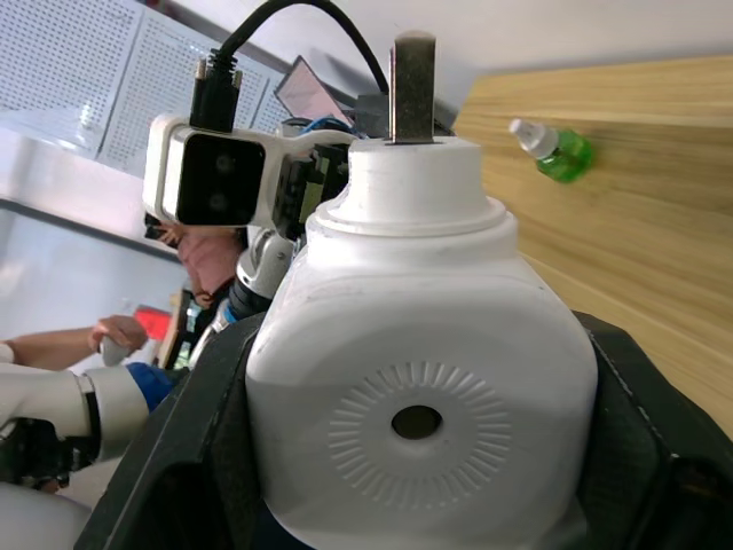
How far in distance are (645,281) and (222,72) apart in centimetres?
32.0

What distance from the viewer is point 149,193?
0.197m

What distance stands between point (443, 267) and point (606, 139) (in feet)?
1.375

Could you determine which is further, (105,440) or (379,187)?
(105,440)

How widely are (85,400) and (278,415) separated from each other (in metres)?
0.292

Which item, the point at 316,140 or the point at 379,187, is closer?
the point at 379,187

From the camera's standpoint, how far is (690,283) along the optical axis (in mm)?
304

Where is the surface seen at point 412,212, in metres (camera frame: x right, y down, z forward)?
(0.007, -0.009, 0.067)

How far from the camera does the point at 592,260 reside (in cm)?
37.9

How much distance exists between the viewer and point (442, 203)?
0.066m

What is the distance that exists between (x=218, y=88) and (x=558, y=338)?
177 mm

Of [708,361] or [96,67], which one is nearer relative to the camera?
[708,361]

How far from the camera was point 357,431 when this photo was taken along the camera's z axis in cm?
7.3

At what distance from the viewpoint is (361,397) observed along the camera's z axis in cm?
7.0

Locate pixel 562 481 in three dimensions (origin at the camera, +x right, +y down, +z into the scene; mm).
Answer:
(33, 35, 74)

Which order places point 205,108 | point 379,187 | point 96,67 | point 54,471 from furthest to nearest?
1. point 96,67
2. point 54,471
3. point 205,108
4. point 379,187

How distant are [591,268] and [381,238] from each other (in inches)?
14.34

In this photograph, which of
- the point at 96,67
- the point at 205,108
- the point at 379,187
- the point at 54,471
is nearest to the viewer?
the point at 379,187

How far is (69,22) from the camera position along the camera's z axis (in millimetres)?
989

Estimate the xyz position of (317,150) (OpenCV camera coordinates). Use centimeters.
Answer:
(-2.1, -5.5, 20.2)

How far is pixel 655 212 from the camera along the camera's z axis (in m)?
0.345

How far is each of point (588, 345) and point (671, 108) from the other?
15.49 inches

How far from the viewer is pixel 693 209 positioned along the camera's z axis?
32.1 cm
